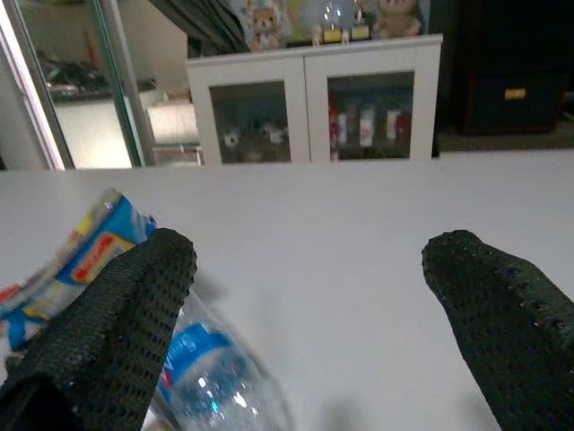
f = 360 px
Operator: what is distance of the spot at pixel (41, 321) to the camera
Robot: about 24.2 cm
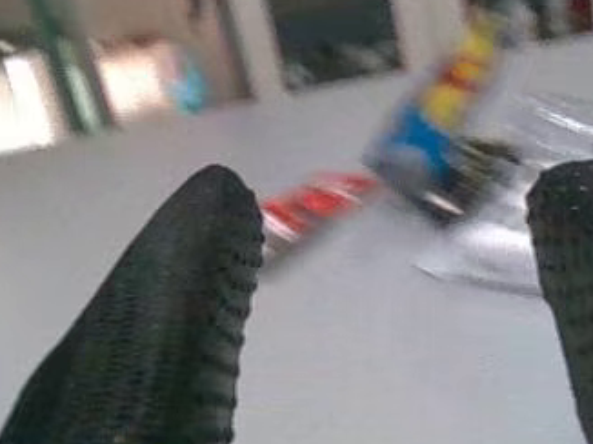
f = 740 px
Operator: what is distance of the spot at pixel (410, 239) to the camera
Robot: about 45.8 cm
